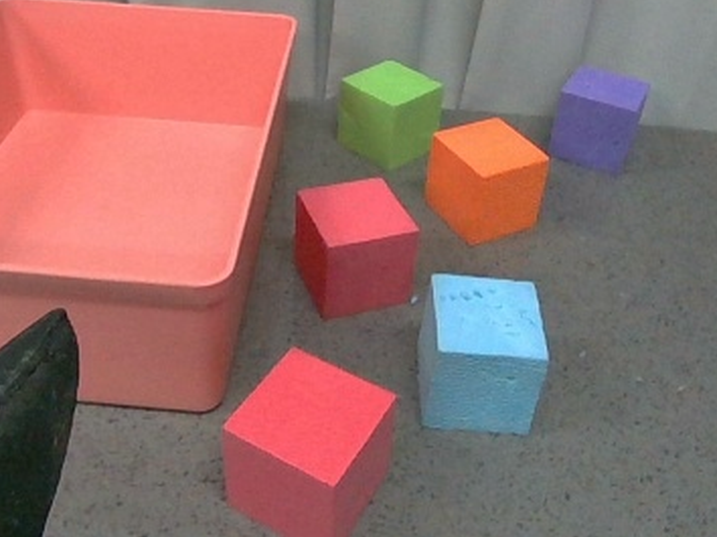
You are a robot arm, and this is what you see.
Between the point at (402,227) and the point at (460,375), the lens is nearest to the point at (460,375).
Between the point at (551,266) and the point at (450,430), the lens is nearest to the point at (450,430).
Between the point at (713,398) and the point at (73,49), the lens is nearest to the point at (713,398).
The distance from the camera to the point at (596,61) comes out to 71.4 cm.
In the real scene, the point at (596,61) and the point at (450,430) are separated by 41.4 cm, point to point.
